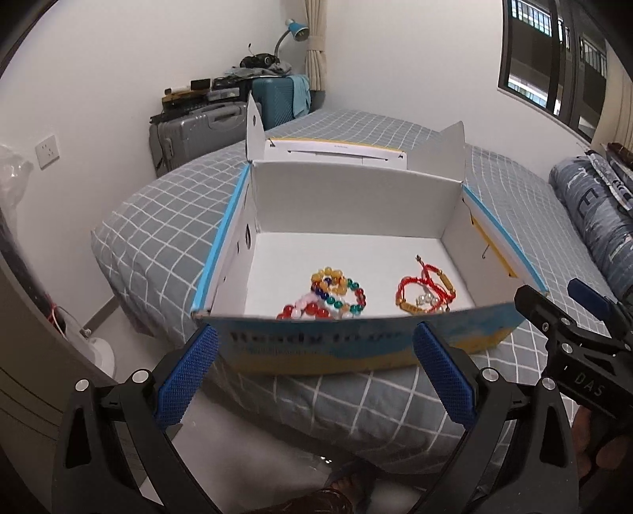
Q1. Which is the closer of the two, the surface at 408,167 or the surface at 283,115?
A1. the surface at 408,167

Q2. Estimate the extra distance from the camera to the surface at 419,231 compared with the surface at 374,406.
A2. 18.3 centimeters

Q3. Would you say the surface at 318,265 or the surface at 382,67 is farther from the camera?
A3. the surface at 382,67

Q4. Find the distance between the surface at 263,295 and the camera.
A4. 29.5 centimeters

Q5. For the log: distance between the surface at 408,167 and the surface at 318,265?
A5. 38.3 centimeters

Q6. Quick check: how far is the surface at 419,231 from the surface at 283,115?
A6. 98.0 centimeters

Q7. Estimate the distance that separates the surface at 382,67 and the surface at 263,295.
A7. 135.3 centimeters

